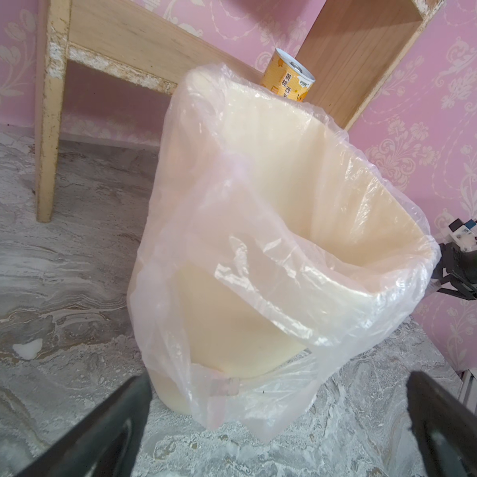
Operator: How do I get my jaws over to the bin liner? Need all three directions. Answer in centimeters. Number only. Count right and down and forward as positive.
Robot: (+0.4, -2.5, +4.2)
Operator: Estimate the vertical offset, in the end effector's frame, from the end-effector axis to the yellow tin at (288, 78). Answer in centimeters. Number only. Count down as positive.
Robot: -10.2
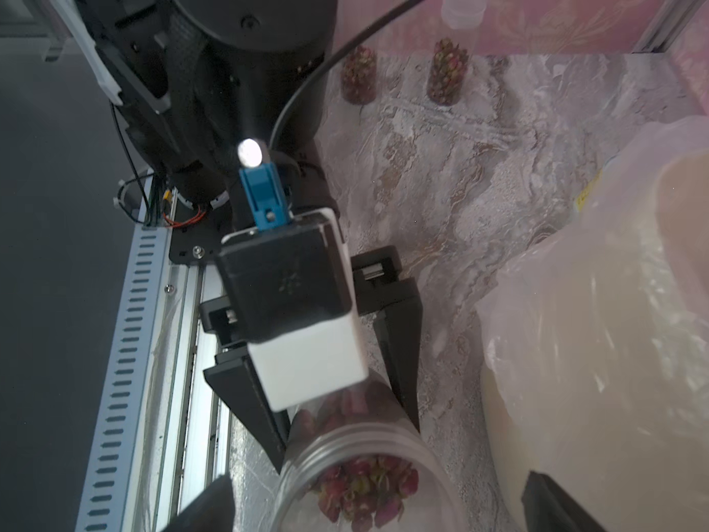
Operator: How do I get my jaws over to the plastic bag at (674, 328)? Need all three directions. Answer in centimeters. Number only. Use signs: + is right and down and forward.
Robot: (+10.3, -2.6, +4.2)
